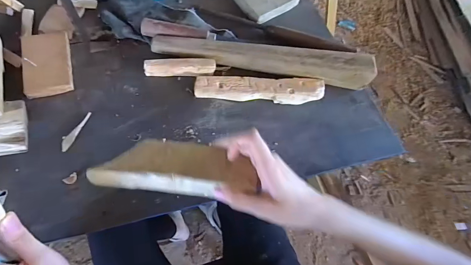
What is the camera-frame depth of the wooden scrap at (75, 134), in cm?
41.0
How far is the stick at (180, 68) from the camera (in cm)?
46.0
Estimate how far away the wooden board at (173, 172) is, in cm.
32.7
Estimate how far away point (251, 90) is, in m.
0.44
